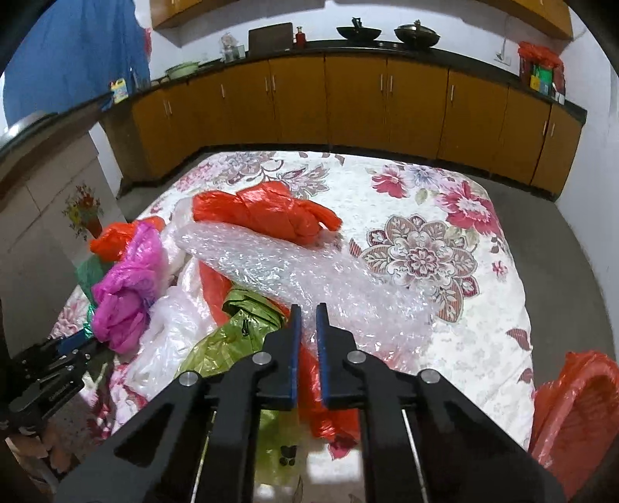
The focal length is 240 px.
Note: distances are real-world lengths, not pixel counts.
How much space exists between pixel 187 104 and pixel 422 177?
1960 mm

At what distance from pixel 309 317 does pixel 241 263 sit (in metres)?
0.059

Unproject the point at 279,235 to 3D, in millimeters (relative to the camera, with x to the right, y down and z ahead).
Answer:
(-25, -14, 202)

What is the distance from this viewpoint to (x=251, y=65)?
1.230m

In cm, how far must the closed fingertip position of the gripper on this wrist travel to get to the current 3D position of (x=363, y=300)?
3.9

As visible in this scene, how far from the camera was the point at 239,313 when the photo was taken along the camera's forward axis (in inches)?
5.19

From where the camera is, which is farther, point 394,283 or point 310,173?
point 310,173

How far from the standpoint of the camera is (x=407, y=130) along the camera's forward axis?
1.285 meters

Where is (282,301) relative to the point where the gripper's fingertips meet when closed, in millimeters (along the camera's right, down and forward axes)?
(-17, -7, 10)

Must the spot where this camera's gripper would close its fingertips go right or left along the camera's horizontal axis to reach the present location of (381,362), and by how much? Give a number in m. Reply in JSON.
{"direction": "right", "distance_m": 0.024}

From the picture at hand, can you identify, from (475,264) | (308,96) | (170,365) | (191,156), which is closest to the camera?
(170,365)

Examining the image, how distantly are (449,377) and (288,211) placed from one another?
188mm

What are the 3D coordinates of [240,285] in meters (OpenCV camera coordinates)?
(-0.044, 0.022, 0.148)

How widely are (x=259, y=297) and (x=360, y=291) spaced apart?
6.5cm

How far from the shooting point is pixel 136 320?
16.7 centimetres

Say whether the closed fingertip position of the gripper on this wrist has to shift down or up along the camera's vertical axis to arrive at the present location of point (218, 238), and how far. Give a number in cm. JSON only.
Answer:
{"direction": "up", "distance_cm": 4.6}

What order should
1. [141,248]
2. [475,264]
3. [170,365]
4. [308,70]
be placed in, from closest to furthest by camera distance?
1. [170,365]
2. [141,248]
3. [475,264]
4. [308,70]

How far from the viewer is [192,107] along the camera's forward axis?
153.8 cm

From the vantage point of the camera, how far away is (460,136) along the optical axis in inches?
45.90

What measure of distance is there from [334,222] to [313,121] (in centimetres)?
147.5

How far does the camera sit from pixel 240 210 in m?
0.192

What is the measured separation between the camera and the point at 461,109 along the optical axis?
1.043m

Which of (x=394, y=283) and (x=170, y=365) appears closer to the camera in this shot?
(x=170, y=365)

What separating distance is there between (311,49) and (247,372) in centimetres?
163.3

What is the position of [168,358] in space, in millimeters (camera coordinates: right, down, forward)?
(-95, 72, 129)

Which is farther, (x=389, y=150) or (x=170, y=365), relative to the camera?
(x=389, y=150)

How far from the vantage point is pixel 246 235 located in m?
0.178
